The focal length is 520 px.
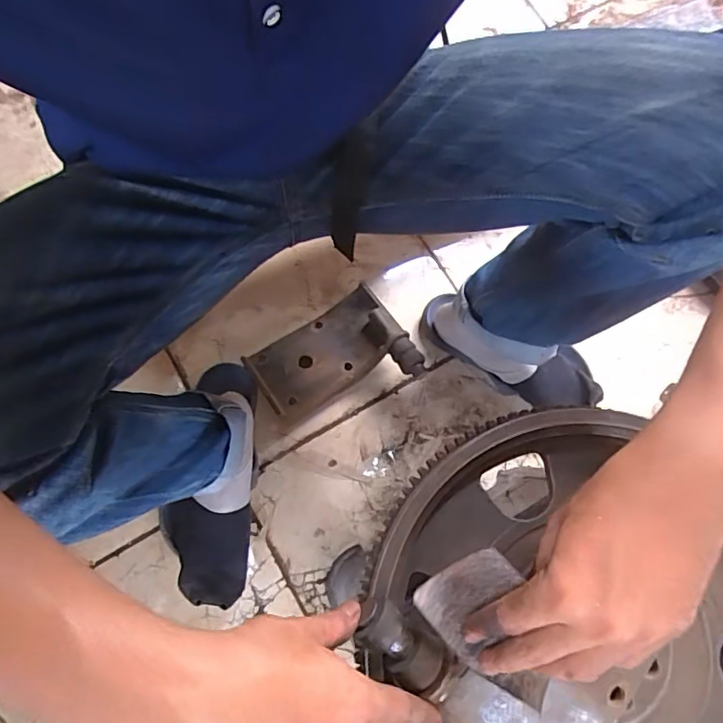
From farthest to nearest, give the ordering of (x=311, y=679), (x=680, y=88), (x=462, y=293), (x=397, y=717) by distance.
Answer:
(x=462, y=293) > (x=680, y=88) > (x=397, y=717) > (x=311, y=679)

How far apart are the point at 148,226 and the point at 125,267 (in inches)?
1.60

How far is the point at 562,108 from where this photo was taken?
0.35 m

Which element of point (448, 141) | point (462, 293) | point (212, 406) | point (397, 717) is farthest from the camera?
point (462, 293)

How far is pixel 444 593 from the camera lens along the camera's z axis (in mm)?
305

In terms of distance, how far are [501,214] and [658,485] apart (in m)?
0.26

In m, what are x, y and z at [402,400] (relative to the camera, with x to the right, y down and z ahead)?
(0.057, 0.054, 0.720)

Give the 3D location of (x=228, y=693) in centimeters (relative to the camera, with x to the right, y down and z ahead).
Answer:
(-5.3, 13.3, 20.4)

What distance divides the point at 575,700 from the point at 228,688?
234 mm

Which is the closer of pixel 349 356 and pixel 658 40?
pixel 658 40

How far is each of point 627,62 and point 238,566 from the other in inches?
23.56

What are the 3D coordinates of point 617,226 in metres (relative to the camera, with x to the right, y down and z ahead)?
(0.182, -0.096, 0.377)

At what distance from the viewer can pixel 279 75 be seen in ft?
0.98

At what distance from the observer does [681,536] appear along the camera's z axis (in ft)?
0.74

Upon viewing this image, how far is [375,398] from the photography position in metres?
0.72

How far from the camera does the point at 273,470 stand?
0.68 metres

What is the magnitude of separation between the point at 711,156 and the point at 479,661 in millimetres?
319

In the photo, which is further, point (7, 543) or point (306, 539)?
point (306, 539)

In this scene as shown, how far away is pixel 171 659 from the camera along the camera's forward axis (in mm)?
200

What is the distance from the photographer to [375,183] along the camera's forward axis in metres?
0.45

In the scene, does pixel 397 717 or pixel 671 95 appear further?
pixel 671 95

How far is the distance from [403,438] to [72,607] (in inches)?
21.16

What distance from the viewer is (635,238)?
366mm
